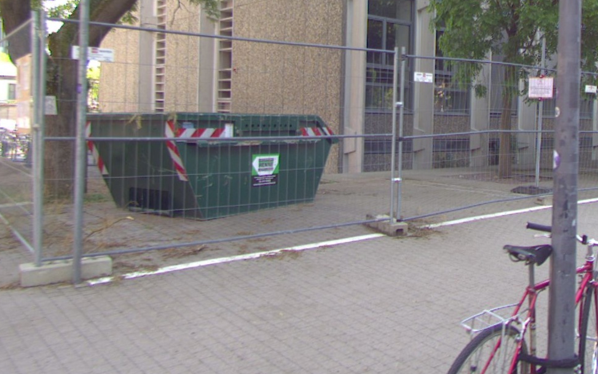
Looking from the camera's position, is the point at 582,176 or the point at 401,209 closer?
the point at 401,209

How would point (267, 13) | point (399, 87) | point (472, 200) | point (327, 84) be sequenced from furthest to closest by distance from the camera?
point (267, 13) > point (327, 84) > point (472, 200) > point (399, 87)

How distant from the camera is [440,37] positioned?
12.3 metres

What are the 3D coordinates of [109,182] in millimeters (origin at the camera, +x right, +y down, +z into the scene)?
(-2357, -80, 8270)

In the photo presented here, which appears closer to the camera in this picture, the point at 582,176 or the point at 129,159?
the point at 129,159

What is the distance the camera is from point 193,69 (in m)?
24.1

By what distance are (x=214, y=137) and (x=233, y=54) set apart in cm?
1469

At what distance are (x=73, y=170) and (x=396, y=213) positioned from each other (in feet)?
19.6

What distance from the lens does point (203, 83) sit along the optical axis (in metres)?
22.5

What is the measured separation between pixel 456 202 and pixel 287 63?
11.0 metres

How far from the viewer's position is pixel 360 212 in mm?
7864

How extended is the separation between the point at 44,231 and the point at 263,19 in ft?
45.6

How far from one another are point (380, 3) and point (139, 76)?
40.6 feet

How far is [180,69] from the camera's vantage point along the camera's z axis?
2511cm

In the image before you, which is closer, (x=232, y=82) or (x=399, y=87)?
(x=399, y=87)

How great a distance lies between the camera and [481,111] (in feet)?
63.9

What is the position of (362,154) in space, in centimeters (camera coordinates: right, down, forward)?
(172, -83, 1643)

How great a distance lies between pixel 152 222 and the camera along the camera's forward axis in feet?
23.9

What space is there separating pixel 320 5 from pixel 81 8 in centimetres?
689

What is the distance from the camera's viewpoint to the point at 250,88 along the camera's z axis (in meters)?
20.6

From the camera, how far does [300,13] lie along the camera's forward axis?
708 inches

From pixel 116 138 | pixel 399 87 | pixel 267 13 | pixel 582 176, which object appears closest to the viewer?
pixel 399 87

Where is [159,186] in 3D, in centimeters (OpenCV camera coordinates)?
(-158, -3, 746)
